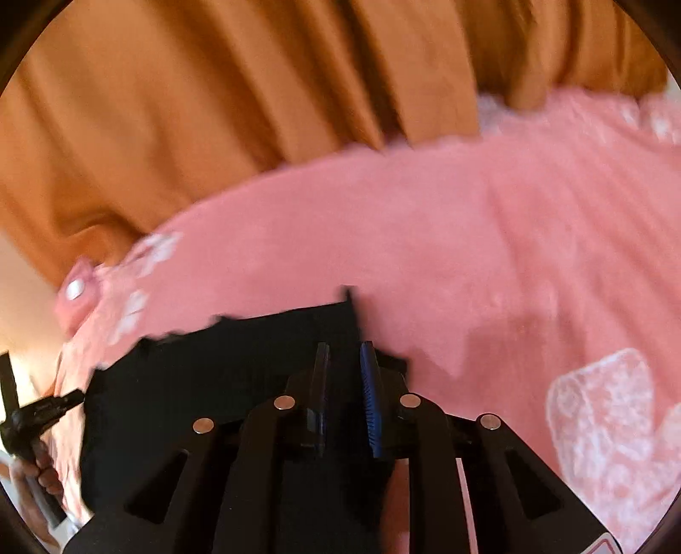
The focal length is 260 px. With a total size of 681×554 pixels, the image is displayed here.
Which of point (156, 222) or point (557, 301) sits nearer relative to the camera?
point (557, 301)

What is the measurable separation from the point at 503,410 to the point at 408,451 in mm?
156

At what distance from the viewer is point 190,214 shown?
42.7 centimetres

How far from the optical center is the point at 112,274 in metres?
0.47

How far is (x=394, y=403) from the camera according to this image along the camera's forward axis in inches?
3.12

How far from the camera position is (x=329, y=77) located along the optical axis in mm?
257

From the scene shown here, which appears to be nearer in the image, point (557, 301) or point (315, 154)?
point (557, 301)

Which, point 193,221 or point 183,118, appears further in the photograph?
point 193,221

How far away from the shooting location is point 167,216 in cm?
40.7

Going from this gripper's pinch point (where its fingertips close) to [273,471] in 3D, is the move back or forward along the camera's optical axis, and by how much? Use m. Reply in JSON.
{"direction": "back", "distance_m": 0.078}

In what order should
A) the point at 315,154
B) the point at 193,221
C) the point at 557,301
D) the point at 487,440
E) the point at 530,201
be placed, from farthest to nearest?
1. the point at 193,221
2. the point at 315,154
3. the point at 530,201
4. the point at 557,301
5. the point at 487,440

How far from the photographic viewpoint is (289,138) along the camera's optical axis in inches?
12.72

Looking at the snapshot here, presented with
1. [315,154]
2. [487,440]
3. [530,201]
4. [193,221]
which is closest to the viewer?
[487,440]

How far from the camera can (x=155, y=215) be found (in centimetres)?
39.2

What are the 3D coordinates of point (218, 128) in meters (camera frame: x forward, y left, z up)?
(0.304, 0.169, 0.232)

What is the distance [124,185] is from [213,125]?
195 millimetres

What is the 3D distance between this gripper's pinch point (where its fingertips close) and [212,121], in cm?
36.5

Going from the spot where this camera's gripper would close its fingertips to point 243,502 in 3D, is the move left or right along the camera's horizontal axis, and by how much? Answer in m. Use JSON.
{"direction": "left", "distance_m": 0.021}

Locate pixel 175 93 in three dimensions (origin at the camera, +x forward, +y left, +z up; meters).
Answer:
(0.239, 0.222, 0.270)

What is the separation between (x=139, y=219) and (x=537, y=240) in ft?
2.02

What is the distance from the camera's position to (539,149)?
0.28 meters

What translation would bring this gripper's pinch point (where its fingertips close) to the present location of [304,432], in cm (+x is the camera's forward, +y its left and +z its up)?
(-6.0, 1.0, -0.7)

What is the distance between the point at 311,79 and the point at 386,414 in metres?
0.35

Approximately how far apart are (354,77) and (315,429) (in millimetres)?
340

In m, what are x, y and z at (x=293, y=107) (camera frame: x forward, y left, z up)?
(0.277, 0.053, 0.231)

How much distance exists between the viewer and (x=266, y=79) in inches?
9.26

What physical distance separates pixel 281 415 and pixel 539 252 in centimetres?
28.0
